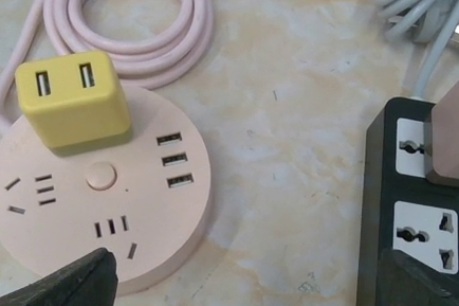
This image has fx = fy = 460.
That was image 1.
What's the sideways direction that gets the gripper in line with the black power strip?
Right.
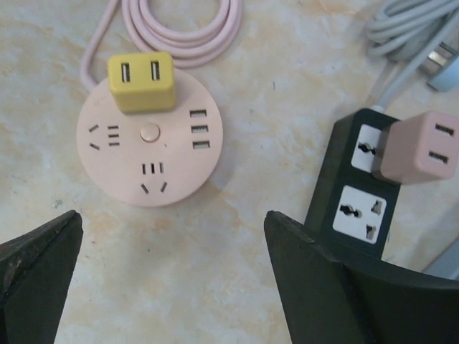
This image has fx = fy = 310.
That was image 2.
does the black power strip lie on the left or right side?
Right.
